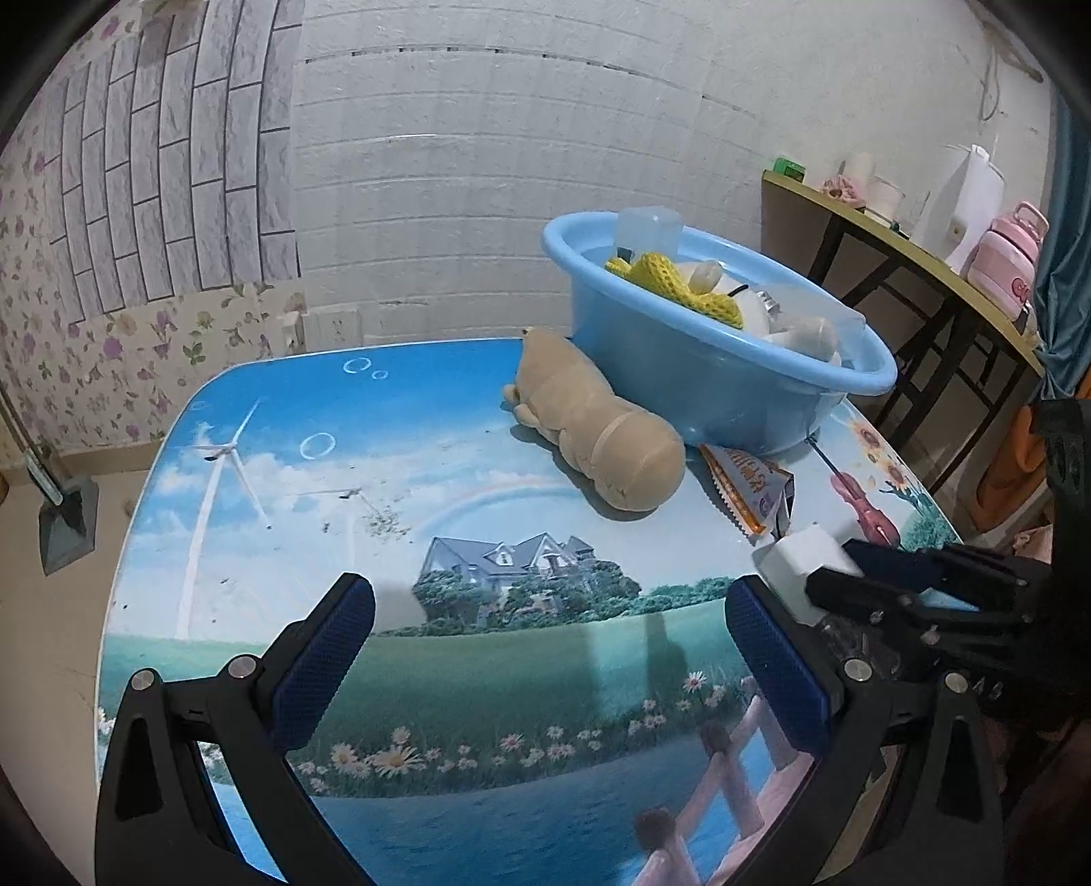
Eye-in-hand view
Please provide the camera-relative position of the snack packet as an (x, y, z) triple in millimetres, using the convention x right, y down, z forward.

(106, 18, 194)

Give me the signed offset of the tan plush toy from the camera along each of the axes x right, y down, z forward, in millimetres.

(37, 1, 175)

